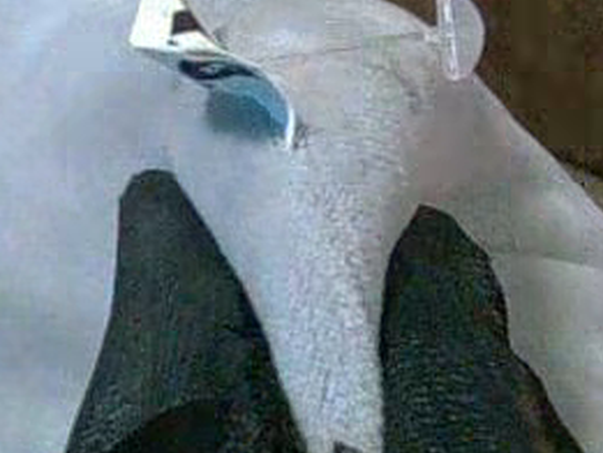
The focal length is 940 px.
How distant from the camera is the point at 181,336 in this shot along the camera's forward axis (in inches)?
2.52

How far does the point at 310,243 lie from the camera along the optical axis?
67mm

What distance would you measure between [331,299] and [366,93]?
0.025 metres

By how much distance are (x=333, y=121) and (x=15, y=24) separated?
101 mm

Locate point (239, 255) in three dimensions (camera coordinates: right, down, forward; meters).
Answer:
(-0.005, 0.002, 0.070)

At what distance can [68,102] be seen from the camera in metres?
0.137

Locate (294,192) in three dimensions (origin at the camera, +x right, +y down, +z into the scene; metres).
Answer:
(-0.001, -0.003, 0.070)

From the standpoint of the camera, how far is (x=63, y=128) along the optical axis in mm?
137

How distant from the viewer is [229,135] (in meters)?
0.075

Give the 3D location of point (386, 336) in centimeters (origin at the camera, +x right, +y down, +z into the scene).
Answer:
(0.6, 0.7, 6.7)

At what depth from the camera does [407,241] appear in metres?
0.073

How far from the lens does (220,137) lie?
7.6cm

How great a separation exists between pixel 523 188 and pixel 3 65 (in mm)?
89

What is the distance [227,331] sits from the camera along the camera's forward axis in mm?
64

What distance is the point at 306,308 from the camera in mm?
65

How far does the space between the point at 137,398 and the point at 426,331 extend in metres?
0.020

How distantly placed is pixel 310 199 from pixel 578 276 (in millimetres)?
79
